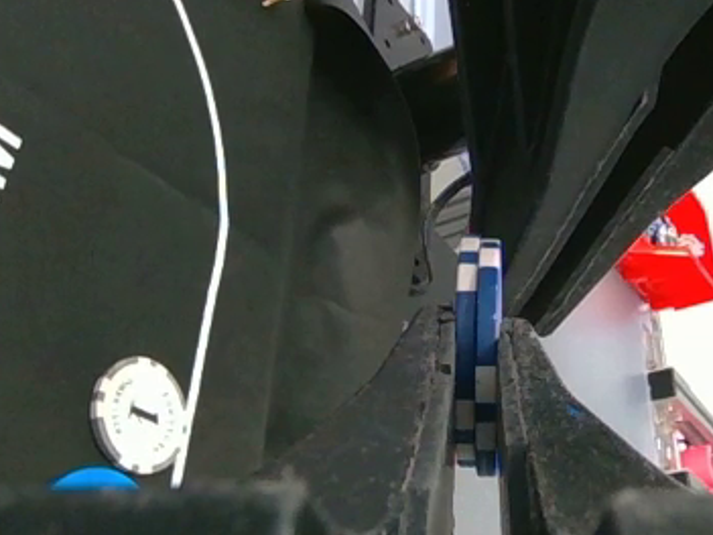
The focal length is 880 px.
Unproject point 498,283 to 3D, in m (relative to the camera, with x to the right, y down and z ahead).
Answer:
(0.022, 0.002, 0.135)

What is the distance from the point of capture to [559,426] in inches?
3.67

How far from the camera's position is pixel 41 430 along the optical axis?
0.938 feet

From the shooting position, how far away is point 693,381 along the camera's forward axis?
972 millimetres

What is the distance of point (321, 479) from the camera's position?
3.24 inches

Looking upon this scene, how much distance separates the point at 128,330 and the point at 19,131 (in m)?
0.08

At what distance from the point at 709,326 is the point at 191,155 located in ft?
3.02

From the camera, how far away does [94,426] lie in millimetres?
301

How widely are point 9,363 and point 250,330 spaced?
0.371 ft

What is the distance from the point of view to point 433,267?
1.699 feet

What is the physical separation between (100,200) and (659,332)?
735mm

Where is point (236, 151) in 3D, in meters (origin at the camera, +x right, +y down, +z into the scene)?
(-0.052, -0.052, 0.406)

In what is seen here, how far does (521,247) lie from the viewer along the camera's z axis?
0.16 m

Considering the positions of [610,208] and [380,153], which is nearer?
[610,208]

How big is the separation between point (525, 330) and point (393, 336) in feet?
1.11

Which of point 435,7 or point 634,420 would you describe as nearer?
point 435,7

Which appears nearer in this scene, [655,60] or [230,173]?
[655,60]

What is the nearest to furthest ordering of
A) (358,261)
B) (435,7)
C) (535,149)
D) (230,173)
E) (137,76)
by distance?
(535,149), (137,76), (230,173), (358,261), (435,7)

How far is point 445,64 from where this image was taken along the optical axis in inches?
19.83

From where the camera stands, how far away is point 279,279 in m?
0.41

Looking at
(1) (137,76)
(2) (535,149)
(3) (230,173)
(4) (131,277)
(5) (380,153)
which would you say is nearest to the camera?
(2) (535,149)

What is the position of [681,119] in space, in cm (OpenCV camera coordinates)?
(5.4, -2.5, 14.0)

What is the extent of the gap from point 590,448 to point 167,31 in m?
0.34
